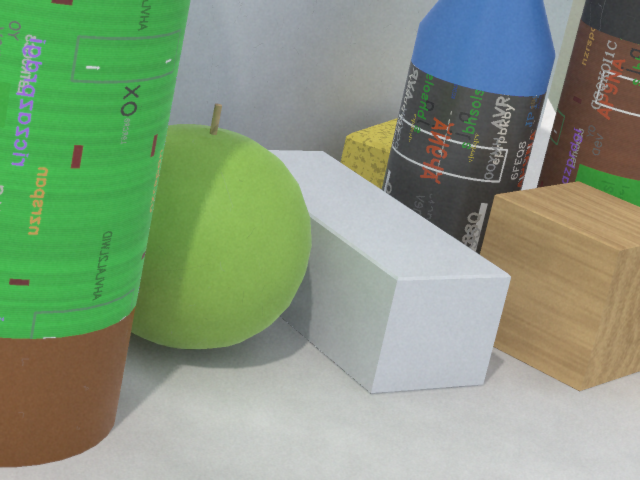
Tell me the distance from the viewpoint to the spot at (151, 284).
Approximately 51.8 centimeters.
How far are the cube at (568, 281) and the spot at (254, 256) from each other?
About 13.0 centimeters.
What is the distance between the camera and the block at (390, 286)?
It's about 54.1 centimeters away.
Find the real distance, not the image one, between the spot at (255, 308) and the block at (390, 286).
Approximately 4.6 centimeters.
